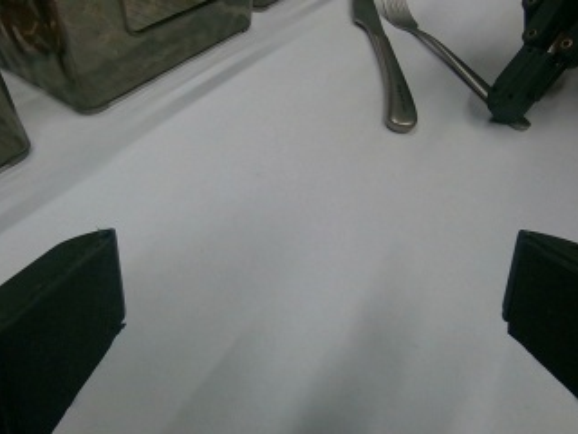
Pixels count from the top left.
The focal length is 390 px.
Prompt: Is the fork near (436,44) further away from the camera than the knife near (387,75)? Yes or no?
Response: yes

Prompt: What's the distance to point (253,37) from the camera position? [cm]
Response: Looks like 27.9 centimetres.

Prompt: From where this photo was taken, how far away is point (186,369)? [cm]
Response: Roughly 12.7 centimetres from the viewpoint.

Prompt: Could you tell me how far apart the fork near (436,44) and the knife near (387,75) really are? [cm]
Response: Estimated: 7.2 centimetres.

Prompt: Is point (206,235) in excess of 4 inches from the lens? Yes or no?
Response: yes

